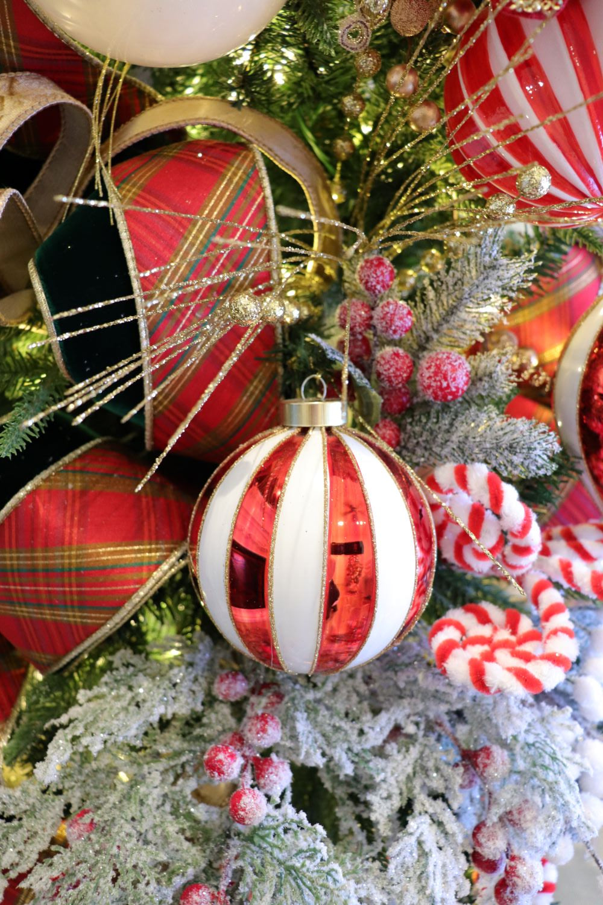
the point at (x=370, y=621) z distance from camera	39.8 cm
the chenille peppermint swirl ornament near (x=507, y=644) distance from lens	45.8 cm
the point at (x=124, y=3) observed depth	35.3 cm
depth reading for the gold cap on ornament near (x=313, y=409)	41.1 cm
